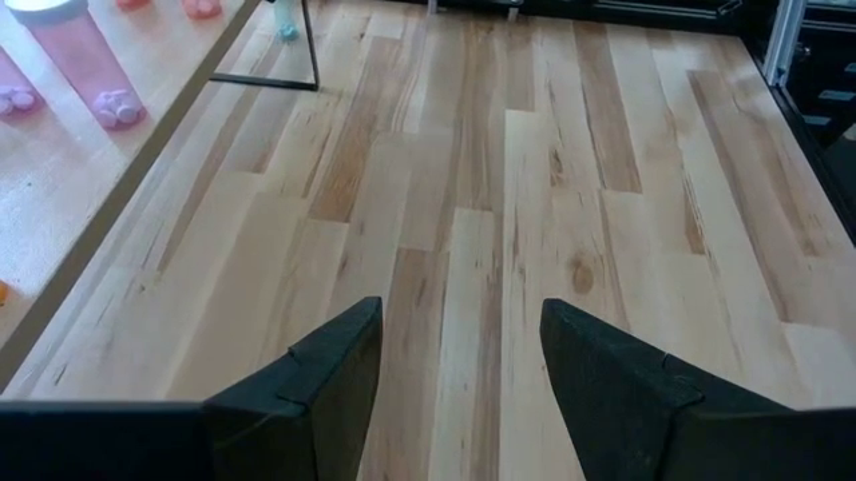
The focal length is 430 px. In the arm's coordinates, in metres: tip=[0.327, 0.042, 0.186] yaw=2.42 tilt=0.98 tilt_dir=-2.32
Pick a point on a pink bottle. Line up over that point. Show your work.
Pink bottle: pixel (94, 74)
Spot straight below the gripper: (436, 463)
Gap right in the image: about -0.169 m
Gap up in the image: about 0.135 m
Image right, in the arm's axes = (cos(yaw), sin(yaw)) = (cos(2.42), sin(2.42)) = (-0.751, 0.661)
Image up, in the arm's axes = (-sin(yaw), cos(yaw)) = (-0.661, -0.751)
Move = gap right * image right + gap up * image up = -0.169 * (-0.751, 0.661) + 0.135 * (-0.661, -0.751) = (0.038, -0.213) m
Goal = tip + move = (0.327, 0.042) + (0.038, -0.213) = (0.365, -0.171) m
Distance to move = sqrt(0.038^2 + (-0.213)^2) = 0.216 m
Lined up before moving (within 0.02 m)? 0.216 >= 0.02, so no
